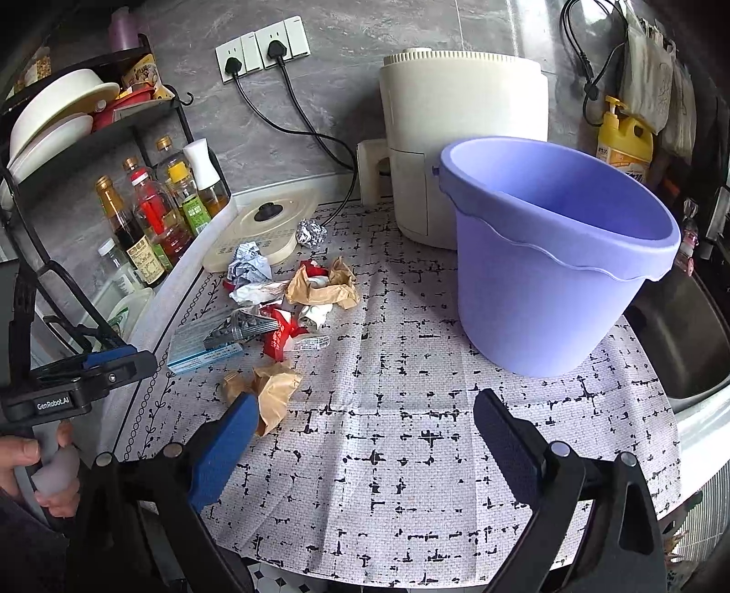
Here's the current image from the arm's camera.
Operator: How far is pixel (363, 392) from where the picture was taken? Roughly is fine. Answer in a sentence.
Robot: Pixel (363, 392) appears at a camera distance of 24 cm.
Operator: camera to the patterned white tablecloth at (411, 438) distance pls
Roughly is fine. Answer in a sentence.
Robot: The camera is separated from the patterned white tablecloth at (411, 438) by 21 cm.
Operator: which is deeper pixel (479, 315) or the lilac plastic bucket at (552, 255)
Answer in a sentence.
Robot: Comparing pixel (479, 315) with the lilac plastic bucket at (552, 255), the object at greater depth is pixel (479, 315).
